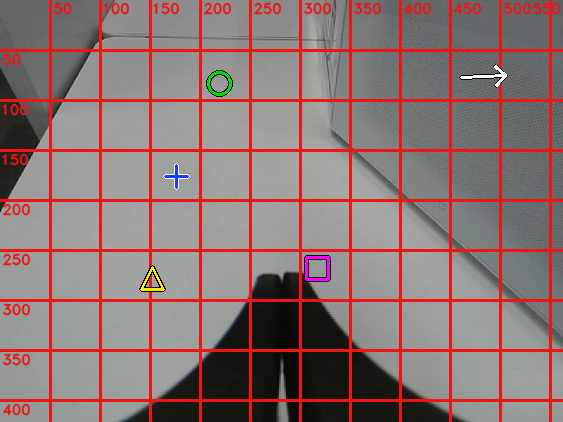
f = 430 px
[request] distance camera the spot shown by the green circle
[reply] Roughly 0.628 m
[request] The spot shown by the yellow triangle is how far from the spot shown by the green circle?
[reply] Roughly 0.327 m
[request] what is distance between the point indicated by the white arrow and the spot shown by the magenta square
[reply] Roughly 0.225 m
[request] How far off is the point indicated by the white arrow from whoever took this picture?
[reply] Roughly 0.311 m
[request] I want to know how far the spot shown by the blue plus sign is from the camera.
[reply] Roughly 0.498 m
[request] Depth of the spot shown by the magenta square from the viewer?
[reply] Roughly 0.415 m
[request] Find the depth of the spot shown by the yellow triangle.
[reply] Roughly 0.405 m
